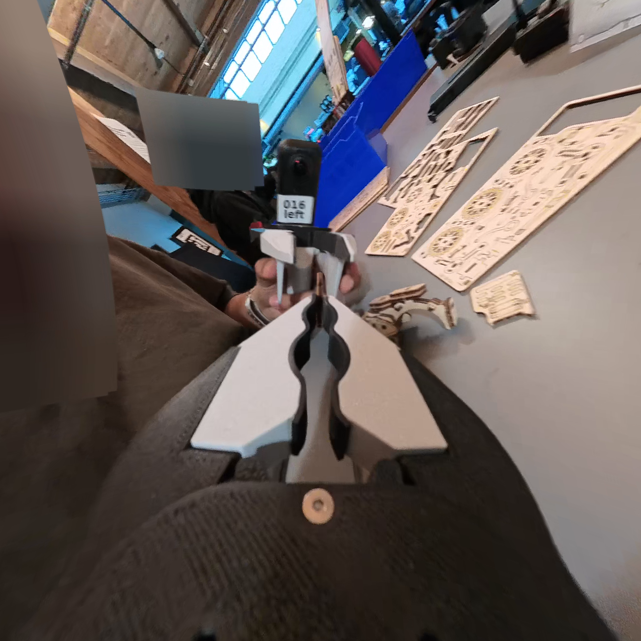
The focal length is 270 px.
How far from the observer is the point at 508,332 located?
0.151 meters

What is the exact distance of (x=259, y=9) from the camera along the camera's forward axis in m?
4.514

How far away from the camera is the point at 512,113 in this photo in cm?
28.1

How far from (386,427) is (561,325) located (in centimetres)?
12.3

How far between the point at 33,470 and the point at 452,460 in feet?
0.755

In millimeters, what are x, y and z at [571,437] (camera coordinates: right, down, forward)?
(100, 47, 107)

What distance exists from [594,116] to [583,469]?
24.2 cm

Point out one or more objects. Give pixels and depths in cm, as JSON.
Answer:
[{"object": "grey table", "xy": [555, 399], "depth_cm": 11.8}, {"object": "small cut-out panel", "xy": [501, 297], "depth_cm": 16.5}, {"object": "part-built wooden assembly", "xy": [409, 308], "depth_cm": 19.0}, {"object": "blue bin", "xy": [364, 139], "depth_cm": 49.1}]

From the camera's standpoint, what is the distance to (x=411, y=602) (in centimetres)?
4.0

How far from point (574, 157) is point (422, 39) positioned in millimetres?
3427

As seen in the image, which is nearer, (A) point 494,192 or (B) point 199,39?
(A) point 494,192

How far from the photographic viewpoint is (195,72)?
4.765 meters

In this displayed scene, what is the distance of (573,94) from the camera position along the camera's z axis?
0.730 feet

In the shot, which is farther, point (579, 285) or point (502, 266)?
point (502, 266)

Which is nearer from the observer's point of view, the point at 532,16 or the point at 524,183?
the point at 524,183

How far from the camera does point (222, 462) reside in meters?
0.060

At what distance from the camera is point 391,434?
0.219ft

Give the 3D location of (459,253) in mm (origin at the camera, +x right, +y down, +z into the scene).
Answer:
(112, -54, 218)
